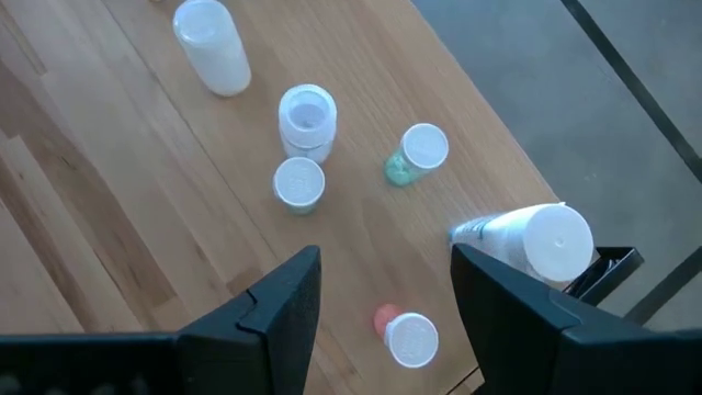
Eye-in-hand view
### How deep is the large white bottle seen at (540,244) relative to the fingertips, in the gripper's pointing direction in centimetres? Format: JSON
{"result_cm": 6.0}

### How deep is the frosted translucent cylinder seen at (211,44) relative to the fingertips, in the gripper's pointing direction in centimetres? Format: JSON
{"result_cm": 11.5}

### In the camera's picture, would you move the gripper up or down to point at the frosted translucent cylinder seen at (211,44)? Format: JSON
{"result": "up"}

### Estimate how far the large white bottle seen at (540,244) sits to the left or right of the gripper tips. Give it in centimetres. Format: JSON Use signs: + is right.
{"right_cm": 7.9}

